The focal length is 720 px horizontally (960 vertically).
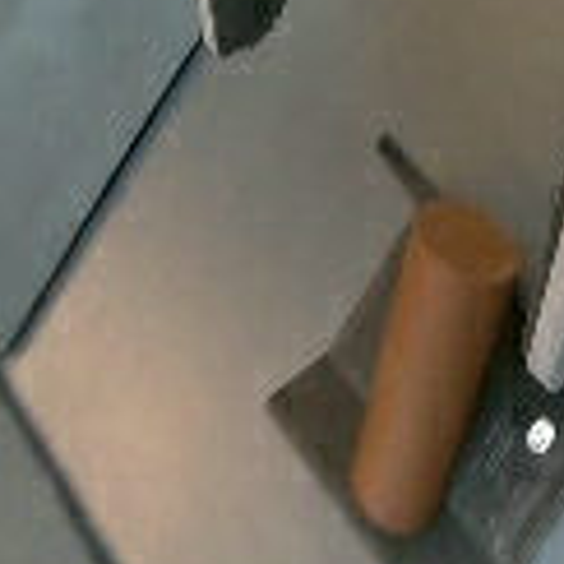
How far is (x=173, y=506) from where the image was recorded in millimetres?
389

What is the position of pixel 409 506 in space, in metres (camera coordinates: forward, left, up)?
(0.291, -0.052, -0.069)

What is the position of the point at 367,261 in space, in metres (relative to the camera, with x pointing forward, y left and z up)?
(0.360, -0.043, 0.008)

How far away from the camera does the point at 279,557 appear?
1.177ft

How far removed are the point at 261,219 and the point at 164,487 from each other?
0.392ft

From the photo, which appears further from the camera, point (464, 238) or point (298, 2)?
point (298, 2)

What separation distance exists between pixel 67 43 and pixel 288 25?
12.1 centimetres

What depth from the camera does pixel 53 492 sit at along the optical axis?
412 millimetres

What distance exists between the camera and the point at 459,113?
0.351 metres

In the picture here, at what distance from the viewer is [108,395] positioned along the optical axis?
0.416 meters

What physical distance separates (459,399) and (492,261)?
4.3 centimetres

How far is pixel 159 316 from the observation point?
0.408m

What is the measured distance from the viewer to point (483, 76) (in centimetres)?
34.8

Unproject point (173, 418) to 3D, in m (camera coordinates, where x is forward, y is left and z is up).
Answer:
(0.396, 0.058, -0.055)

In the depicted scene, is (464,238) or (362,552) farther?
(362,552)

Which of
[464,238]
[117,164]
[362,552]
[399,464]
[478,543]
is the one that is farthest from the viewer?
[117,164]

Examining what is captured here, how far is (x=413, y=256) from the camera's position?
25.6cm

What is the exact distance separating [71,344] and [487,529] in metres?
0.250

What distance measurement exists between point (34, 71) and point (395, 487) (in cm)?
26.2

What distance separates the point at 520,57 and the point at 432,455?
15.7cm

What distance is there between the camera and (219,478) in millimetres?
379

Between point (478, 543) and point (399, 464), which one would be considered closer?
point (399, 464)

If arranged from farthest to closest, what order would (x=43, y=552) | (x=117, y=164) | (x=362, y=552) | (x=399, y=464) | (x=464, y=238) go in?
(x=117, y=164), (x=43, y=552), (x=362, y=552), (x=399, y=464), (x=464, y=238)
